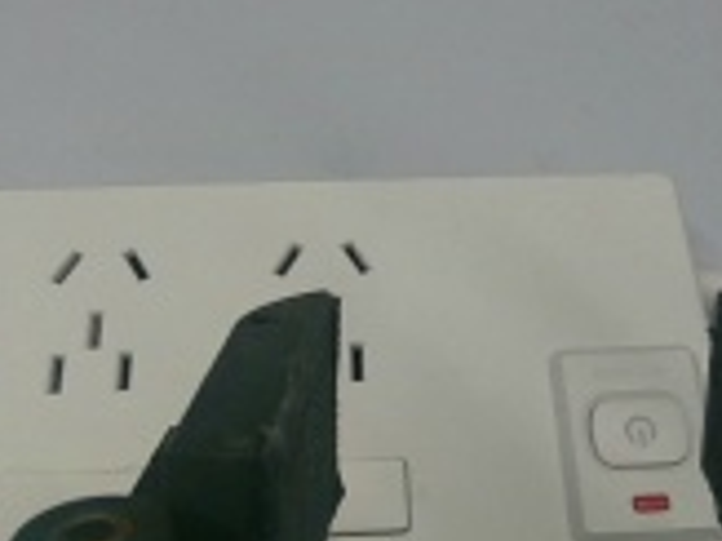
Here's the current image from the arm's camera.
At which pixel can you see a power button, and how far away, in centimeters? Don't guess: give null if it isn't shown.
(635, 432), 17.6 cm
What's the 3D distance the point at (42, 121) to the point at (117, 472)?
roughly 11.0 cm
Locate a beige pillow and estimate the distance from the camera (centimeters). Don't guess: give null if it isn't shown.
null
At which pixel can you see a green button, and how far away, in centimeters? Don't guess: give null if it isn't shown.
null
